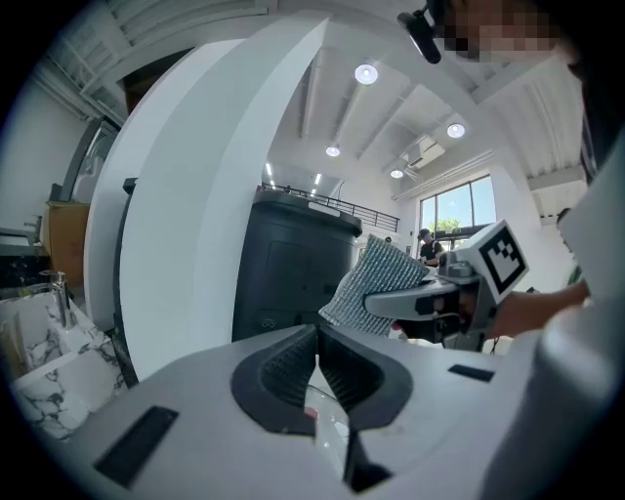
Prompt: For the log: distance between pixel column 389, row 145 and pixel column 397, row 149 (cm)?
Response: Looks like 40.8cm.

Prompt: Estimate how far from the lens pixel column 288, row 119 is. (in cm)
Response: Looks like 442.6cm.

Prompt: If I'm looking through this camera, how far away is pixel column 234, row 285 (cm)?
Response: 42.4cm, roughly.

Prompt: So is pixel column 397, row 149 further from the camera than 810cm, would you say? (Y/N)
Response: N

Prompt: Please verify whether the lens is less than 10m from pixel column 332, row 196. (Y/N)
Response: Y

